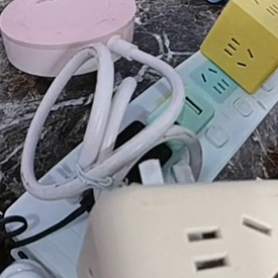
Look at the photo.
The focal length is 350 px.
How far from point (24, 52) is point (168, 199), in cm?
18.4
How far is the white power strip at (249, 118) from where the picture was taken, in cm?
26.1
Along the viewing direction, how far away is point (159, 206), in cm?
7.1
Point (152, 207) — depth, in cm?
7.1
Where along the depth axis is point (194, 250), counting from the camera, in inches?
2.6
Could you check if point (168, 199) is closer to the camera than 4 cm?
no
